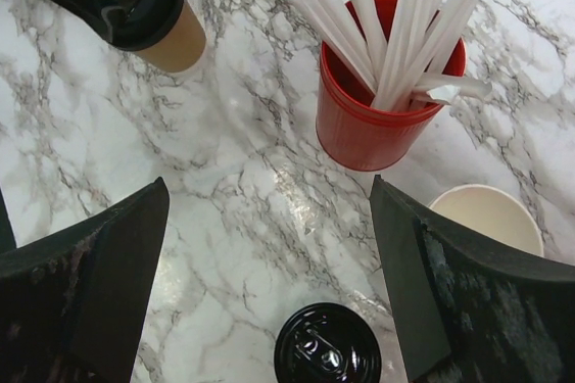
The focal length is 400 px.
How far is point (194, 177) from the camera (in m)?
0.430
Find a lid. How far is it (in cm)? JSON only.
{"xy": [326, 344], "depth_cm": 34.8}
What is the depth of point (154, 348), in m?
0.376
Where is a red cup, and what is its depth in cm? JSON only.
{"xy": [365, 138], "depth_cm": 33.1}
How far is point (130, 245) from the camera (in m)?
0.113
